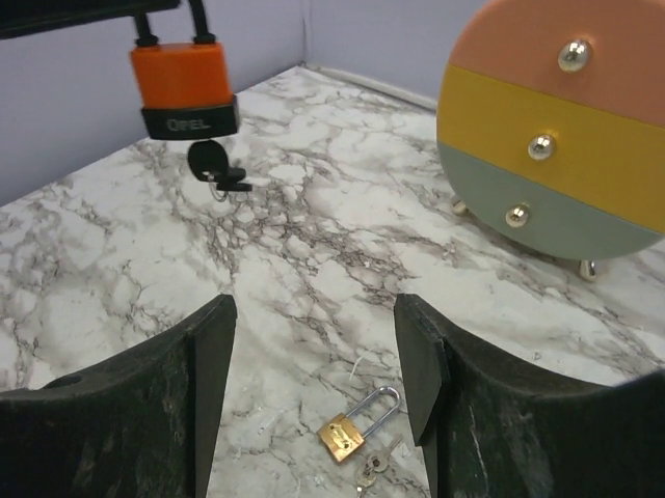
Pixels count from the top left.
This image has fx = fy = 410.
<question>The black-headed key at (215, 166) from the spot at pixel (496, 112), distance?</question>
<answer>261 millimetres or so.</answer>
<question>i need the depth for the orange padlock at (182, 87)</question>
<answer>Depth: 188 millimetres.</answer>
<question>Out of the black-headed key at (215, 166) and the spot at pixel (496, 112), which one is the farther away?</question>
<answer>The more distant is the spot at pixel (496, 112).</answer>
<question>What's the distance from my viewpoint to the spot at pixel (325, 95)?</question>
<answer>I'd say 721 millimetres.</answer>
<question>distance from camera to the spot at pixel (572, 54)?</question>
<answer>286 millimetres.</answer>
<question>The spot at pixel (409, 80) — depth?</question>
<answer>Estimated at 697 millimetres.</answer>
